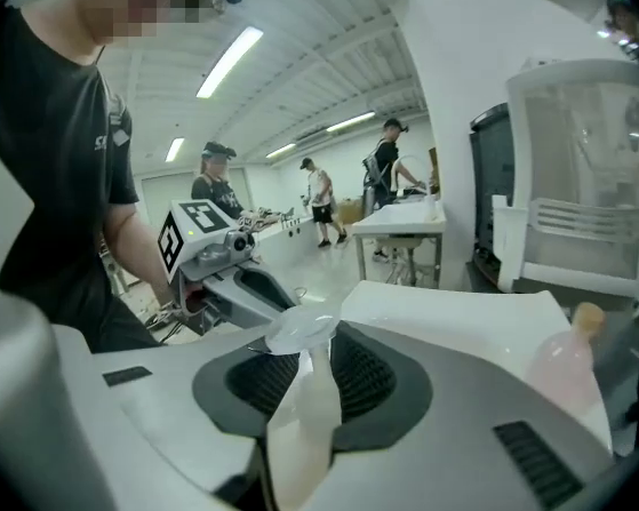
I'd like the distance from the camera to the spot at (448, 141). ~0.98 meters
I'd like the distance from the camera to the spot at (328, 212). ~3.36 meters
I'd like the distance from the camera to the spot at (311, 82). ~2.12 meters
